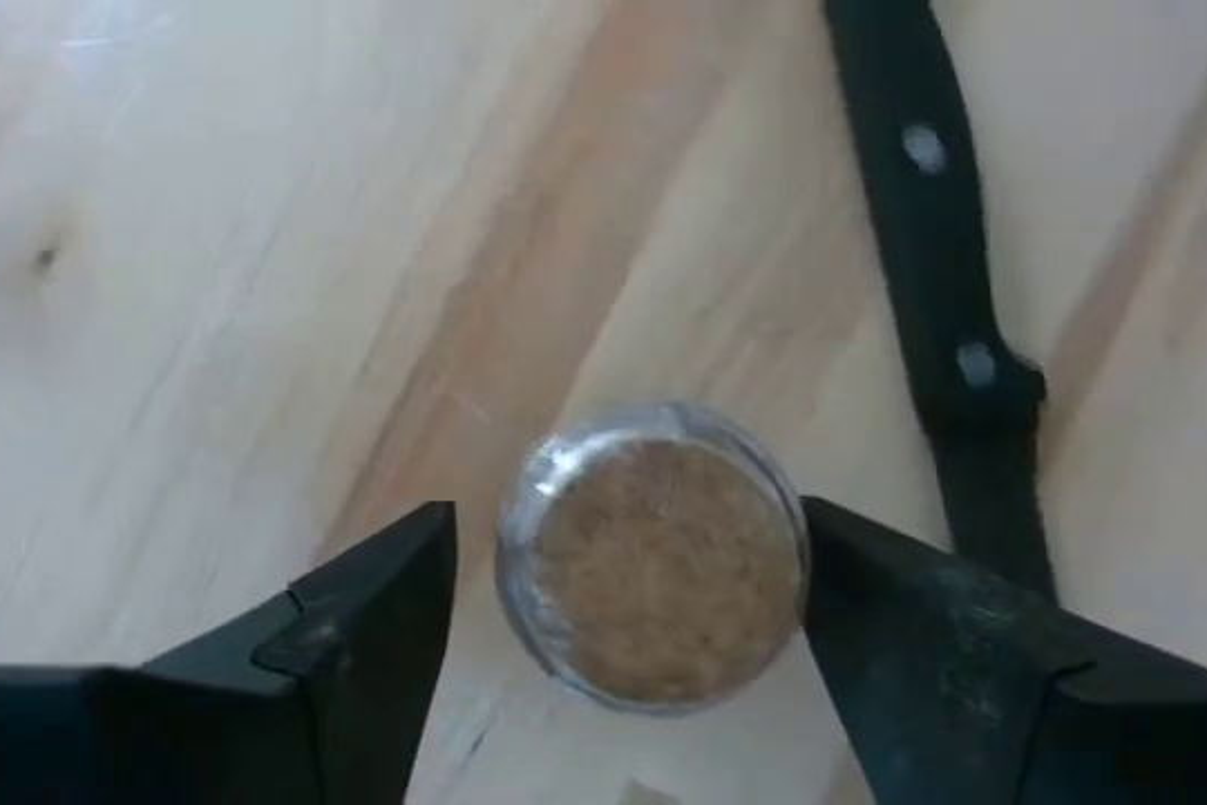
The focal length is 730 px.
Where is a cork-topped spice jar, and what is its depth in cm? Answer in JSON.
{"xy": [649, 528], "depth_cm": 8.5}
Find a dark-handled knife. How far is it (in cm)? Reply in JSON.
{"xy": [977, 387], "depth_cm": 12.6}
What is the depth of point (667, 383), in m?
0.14
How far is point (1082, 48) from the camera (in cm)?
13.9
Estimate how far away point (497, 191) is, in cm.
14.4
